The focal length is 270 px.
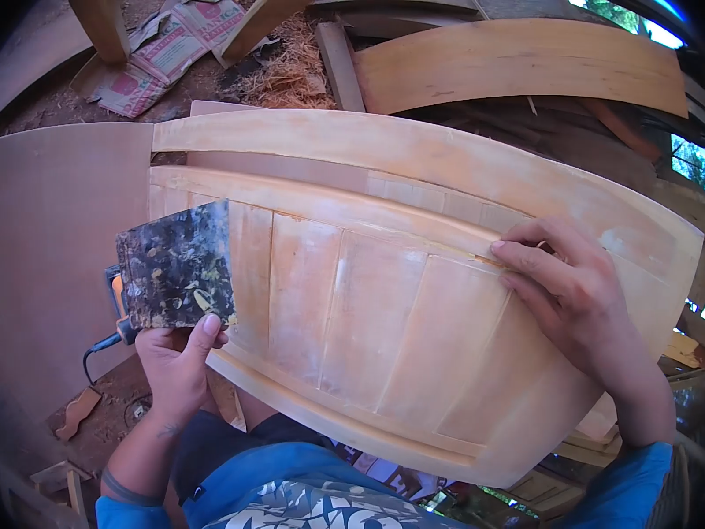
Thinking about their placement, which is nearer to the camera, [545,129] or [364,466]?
[364,466]

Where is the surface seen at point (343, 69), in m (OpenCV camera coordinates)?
(-0.034, -0.735, 0.829)

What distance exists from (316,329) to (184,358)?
139 millimetres

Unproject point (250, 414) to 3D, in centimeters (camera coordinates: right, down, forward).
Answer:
(-23.0, 33.5, 51.1)

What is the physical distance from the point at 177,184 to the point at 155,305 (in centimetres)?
21.8

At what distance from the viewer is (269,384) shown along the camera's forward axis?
1.129 feet

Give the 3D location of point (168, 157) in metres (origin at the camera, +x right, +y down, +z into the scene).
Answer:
(-0.564, -0.336, 0.649)

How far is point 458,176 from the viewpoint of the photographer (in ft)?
0.610

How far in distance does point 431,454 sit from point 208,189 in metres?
0.436

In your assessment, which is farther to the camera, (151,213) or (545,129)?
(545,129)

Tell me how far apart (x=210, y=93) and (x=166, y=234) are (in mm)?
771

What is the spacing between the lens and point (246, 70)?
69.9 cm

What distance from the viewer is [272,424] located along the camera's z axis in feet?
1.531

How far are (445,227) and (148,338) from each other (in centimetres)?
25.1

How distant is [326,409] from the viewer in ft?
1.034

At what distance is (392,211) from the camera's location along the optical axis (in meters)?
0.210

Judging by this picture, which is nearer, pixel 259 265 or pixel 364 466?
pixel 259 265

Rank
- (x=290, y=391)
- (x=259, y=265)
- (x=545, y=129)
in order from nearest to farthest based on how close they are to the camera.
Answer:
(x=259, y=265) → (x=290, y=391) → (x=545, y=129)

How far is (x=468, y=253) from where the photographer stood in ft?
0.657

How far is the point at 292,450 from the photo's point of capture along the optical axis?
378 mm

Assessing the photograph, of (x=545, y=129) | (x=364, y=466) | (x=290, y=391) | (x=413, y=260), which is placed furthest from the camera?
(x=545, y=129)

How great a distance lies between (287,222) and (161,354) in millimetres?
166

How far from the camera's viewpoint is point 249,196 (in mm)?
262
